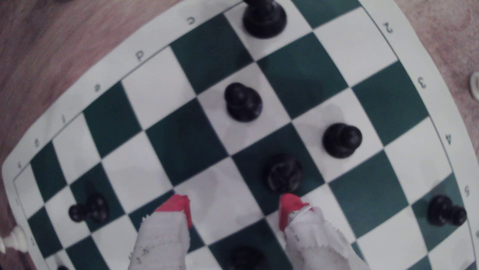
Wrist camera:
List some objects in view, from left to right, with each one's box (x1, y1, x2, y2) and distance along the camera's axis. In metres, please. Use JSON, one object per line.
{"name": "green white chess board", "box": [2, 0, 479, 270], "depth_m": 0.165}
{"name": "black chess piece", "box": [69, 194, 109, 223], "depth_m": 0.160}
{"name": "black chess piece", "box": [224, 82, 263, 122], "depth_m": 0.136}
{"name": "black chess piece", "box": [243, 0, 287, 38], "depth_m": 0.144}
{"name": "black chess piece", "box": [263, 154, 303, 194], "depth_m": 0.140}
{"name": "black chess piece", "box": [323, 123, 362, 158], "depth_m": 0.131}
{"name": "black chess piece", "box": [428, 195, 467, 226], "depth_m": 0.136}

